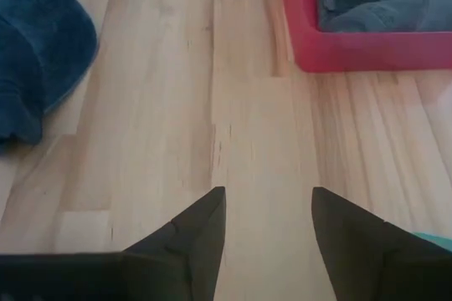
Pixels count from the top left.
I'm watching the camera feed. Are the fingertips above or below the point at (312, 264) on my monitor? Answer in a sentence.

The fingertips appear above the point at (312, 264) in the photo.

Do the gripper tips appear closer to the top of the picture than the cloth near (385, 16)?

No.

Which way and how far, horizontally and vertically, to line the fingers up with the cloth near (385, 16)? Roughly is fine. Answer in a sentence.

You point straight at the cloth near (385, 16) after moving 5 inches right and 3 inches up.

